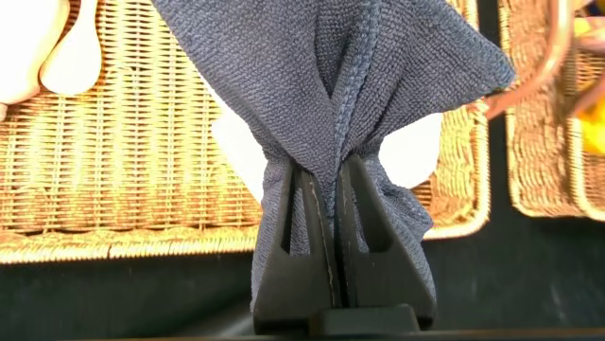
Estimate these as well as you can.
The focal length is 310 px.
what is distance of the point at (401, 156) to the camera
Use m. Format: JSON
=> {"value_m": 0.244}
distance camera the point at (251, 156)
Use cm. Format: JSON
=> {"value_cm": 23.3}
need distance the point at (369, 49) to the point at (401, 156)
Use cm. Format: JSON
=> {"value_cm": 16.8}
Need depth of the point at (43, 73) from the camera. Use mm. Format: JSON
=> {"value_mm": 228}
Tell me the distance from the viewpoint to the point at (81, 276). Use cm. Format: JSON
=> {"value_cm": 23.9}
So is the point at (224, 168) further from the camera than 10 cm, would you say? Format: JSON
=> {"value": true}
